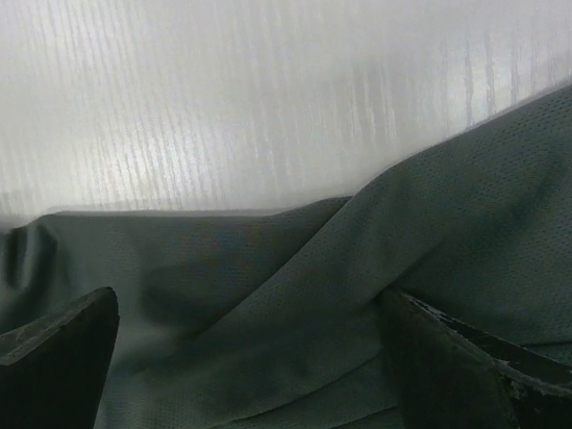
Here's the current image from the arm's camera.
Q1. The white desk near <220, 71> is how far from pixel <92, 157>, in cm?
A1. 6.0 cm

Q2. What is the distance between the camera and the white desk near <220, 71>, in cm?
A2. 15.0 cm

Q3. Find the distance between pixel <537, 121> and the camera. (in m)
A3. 0.123 m

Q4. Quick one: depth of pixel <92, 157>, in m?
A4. 0.166 m

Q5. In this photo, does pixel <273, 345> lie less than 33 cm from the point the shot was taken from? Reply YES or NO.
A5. YES

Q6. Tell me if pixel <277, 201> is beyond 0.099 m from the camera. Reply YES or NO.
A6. YES

